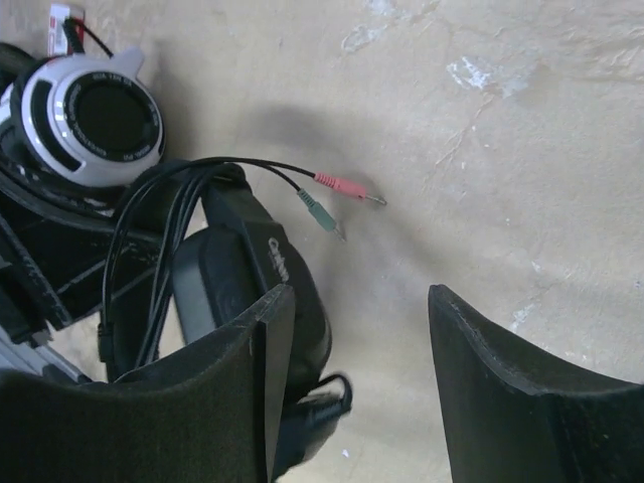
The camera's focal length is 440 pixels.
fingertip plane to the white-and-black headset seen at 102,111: 19.0 cm
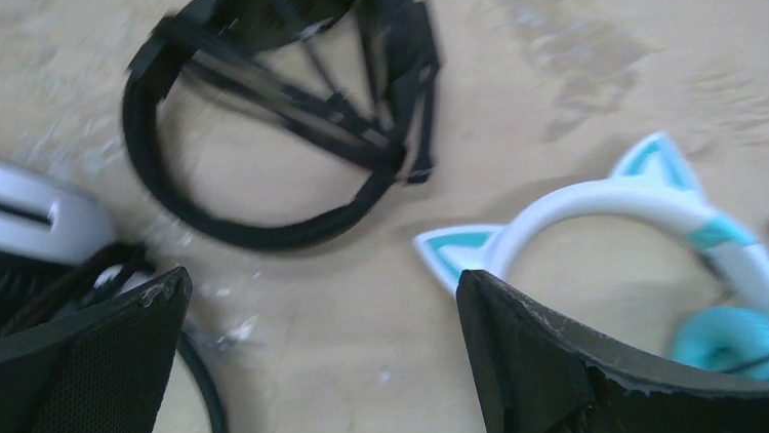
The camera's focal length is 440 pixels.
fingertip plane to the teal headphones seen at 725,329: 2.3 cm
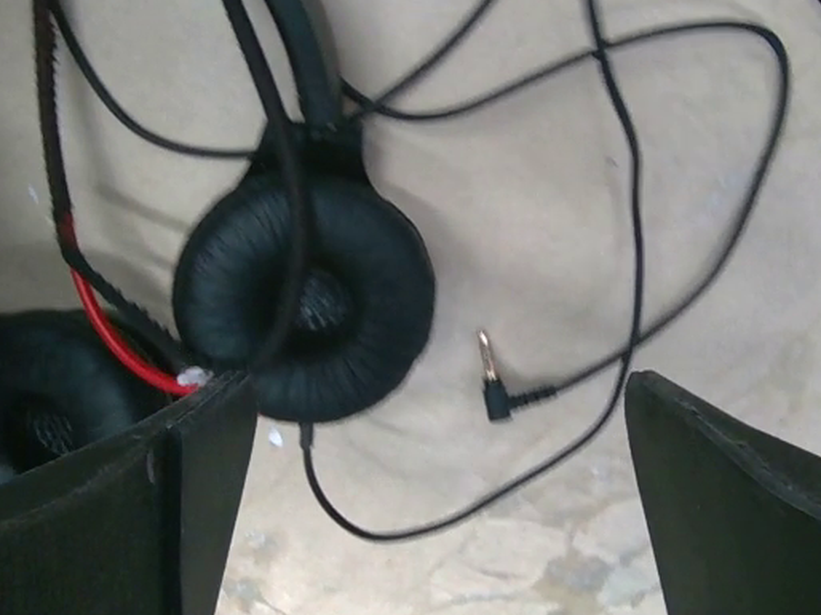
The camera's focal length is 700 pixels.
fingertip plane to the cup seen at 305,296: 3.3 cm
